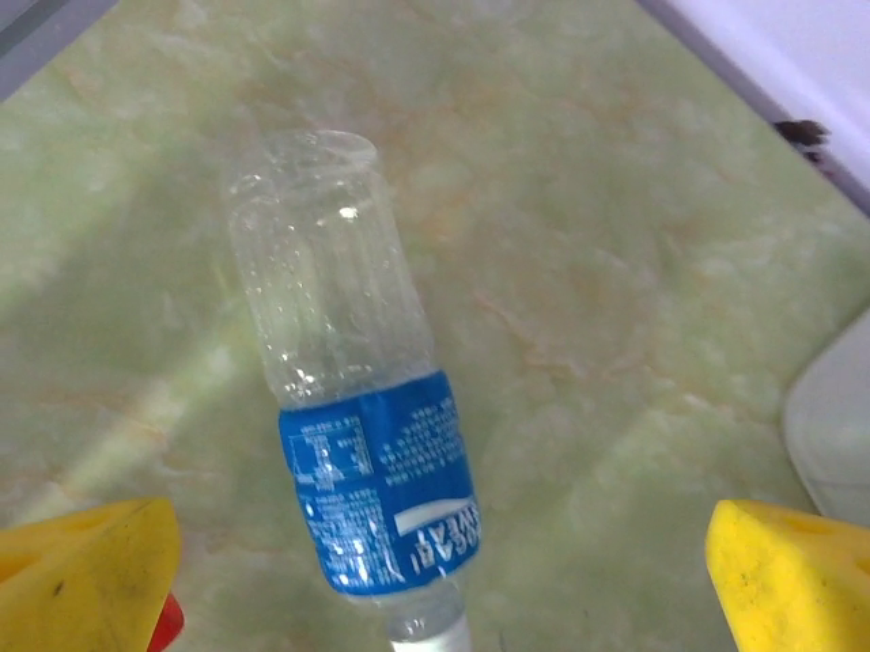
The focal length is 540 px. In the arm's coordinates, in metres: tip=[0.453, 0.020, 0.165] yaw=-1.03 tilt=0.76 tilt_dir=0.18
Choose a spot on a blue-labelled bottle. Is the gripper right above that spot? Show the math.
Blue-labelled bottle: pixel (360, 450)
Going straight down, the gripper lands at: (356, 461)
Offset right in the picture ≈ 0.001 m
Offset up in the picture ≈ 0.004 m
Picture right, in the arm's axes = (cos(yaw), sin(yaw)) = (cos(-1.03), sin(-1.03)) = (0.515, -0.857)
Picture up, in the arm's axes = (-sin(yaw), cos(yaw)) = (0.857, 0.515)
Move = offset right · picture right + offset up · picture up = 0.001 · (0.515, -0.857) + 0.004 · (0.857, 0.515) = (0.004, 0.001) m
Goal = tip + move = (0.453, 0.020) + (0.004, 0.001) = (0.457, 0.021) m
Length of the move = √(0.004² + 0.001²) = 0.004 m
Lined up (within 0.02 m)? 0.004 < 0.02, so yes
